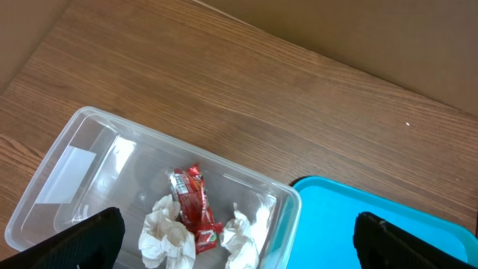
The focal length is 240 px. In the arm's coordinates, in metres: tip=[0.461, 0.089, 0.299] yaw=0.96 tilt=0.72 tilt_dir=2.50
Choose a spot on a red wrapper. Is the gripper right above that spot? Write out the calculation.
Red wrapper: pixel (188, 187)
Where the gripper would land: (234, 205)
Error right in the image ≈ -0.068 m
Error up in the image ≈ 0.026 m
Image right, in the arm's axes = (cos(yaw), sin(yaw)) = (cos(0.96), sin(0.96)) = (0.574, 0.819)
Image up, in the arm's axes = (-sin(yaw), cos(yaw)) = (-0.819, 0.574)
Move = error right × image right + error up × image up = -0.068 × (0.574, 0.819) + 0.026 × (-0.819, 0.574) = (-0.060, -0.041) m
Goal = tip + move = (0.461, 0.089) + (-0.060, -0.041) = (0.401, 0.048) m
Distance to move = √((-0.060)² + (-0.041)²) = 0.073 m
Lined up (within 0.02 m)? 0.073 ≥ 0.02, so no
